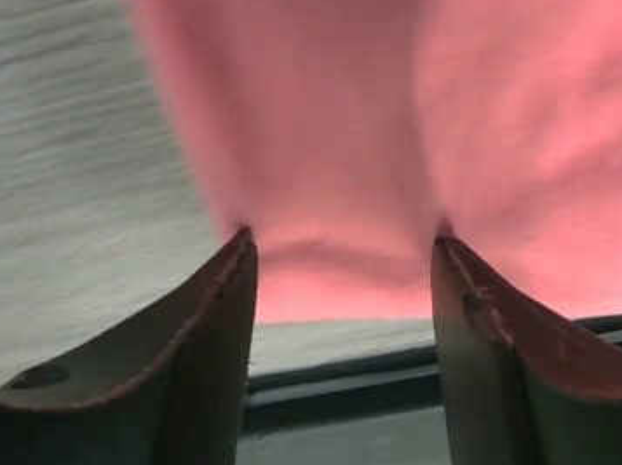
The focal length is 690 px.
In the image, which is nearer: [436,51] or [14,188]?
[436,51]

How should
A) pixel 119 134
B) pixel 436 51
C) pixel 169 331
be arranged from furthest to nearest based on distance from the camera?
pixel 119 134 → pixel 436 51 → pixel 169 331

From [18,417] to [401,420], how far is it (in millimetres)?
202

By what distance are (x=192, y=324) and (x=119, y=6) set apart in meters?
0.058

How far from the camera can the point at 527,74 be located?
0.123 m

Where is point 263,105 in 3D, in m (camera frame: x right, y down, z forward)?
(-0.009, -0.024, 0.130)

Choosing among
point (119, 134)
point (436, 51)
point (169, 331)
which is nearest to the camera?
point (169, 331)

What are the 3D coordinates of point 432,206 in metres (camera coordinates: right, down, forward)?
(0.027, -0.006, 0.148)

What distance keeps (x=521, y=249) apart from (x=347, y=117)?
0.056 m

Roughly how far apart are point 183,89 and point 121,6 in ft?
0.065

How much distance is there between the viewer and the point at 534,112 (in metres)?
0.129

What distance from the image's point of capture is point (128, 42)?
4.87 inches

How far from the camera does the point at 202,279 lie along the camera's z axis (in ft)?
0.397

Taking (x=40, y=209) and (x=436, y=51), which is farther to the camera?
(x=40, y=209)

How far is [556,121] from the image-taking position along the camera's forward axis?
130 millimetres

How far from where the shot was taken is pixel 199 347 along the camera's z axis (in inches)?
3.71

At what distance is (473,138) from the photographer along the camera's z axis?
0.134m

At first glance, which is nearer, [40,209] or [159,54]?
[159,54]

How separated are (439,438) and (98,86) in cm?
17.3

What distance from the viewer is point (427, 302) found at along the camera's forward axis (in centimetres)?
17.1

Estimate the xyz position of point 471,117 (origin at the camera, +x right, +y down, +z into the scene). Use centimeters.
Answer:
(3.1, -2.3, 13.1)

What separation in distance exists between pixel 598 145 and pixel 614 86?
14 mm

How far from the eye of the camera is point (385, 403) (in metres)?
0.230
